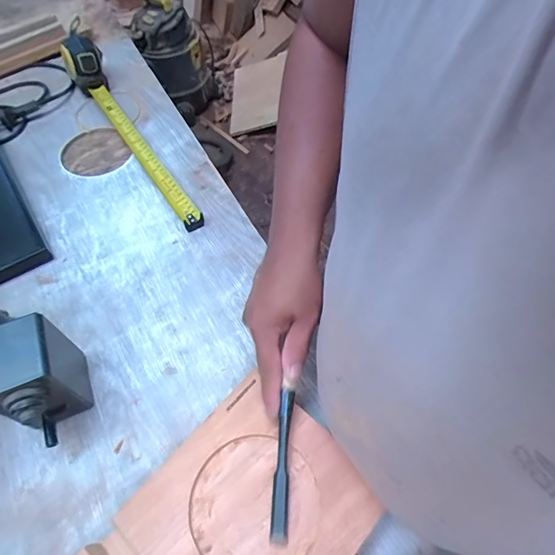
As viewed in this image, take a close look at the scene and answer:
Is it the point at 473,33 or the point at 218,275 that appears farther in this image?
the point at 218,275

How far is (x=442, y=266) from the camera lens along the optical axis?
7.53 inches

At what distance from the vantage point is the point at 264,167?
184.5 centimetres

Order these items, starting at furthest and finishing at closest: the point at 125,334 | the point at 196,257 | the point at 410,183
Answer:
1. the point at 196,257
2. the point at 125,334
3. the point at 410,183

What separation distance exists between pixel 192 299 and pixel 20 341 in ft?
0.617

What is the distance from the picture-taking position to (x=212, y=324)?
488 millimetres

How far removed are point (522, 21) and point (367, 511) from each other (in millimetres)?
359

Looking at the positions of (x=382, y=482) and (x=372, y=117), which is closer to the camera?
(x=372, y=117)

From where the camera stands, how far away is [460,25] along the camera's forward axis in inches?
6.16

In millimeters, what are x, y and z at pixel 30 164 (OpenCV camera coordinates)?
(-379, -173, 634)

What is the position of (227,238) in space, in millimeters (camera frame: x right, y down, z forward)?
(-67, -52, 550)

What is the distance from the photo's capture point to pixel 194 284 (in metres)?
0.519

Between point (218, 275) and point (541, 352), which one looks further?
point (218, 275)

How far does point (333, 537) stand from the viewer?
0.347 m

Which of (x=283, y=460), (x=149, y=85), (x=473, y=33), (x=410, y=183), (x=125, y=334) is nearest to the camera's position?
(x=473, y=33)

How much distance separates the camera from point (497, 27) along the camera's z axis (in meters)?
0.148

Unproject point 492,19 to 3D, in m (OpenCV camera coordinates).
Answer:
(0.078, -0.093, 0.149)

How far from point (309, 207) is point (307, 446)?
0.220 metres

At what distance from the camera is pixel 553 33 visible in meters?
0.139

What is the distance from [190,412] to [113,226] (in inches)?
11.29

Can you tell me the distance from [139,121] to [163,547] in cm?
60.5

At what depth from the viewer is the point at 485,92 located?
15.5 centimetres

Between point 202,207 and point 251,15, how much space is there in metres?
2.299
